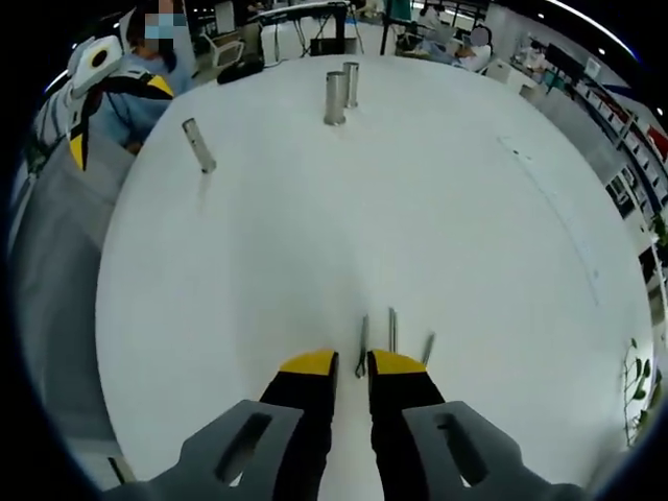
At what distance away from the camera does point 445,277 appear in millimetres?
147

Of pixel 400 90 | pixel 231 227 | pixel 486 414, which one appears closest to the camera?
pixel 486 414

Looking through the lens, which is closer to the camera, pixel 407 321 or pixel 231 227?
pixel 407 321

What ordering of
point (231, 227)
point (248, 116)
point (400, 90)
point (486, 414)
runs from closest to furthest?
1. point (486, 414)
2. point (231, 227)
3. point (248, 116)
4. point (400, 90)

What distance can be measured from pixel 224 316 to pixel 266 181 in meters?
0.120

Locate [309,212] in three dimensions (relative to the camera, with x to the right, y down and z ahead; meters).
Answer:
(-0.027, -0.032, 0.167)

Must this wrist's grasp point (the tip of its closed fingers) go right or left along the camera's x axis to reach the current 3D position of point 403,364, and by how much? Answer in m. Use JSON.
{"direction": "right", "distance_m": 0.022}

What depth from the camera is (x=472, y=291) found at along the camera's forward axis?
0.143 m

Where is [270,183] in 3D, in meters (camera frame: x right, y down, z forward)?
(-0.065, -0.063, 0.180)

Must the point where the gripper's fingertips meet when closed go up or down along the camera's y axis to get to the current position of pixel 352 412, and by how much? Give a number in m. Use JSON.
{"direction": "down", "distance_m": 0.032}

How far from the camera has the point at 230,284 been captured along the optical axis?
138 mm

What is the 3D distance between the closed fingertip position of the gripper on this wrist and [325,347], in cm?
1.7

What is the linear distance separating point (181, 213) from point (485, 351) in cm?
27.9

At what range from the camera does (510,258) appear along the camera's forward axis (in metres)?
0.156

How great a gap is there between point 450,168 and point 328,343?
0.662 ft

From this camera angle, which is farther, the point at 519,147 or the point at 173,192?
the point at 519,147

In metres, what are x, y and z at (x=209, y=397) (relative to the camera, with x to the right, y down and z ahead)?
(-0.090, 0.094, 0.102)

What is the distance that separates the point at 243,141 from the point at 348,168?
131 mm

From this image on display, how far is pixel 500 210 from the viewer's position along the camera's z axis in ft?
0.593

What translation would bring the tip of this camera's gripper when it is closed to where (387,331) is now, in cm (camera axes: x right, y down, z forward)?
(2.2, -1.4, 0.4)

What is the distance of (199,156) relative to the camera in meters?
0.166

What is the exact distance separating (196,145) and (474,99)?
1.657 ft

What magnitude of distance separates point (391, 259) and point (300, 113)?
22.3 cm

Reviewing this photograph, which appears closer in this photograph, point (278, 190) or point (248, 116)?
point (278, 190)

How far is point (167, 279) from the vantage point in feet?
0.447

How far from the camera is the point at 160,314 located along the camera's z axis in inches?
4.85

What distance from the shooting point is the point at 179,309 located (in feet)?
0.416
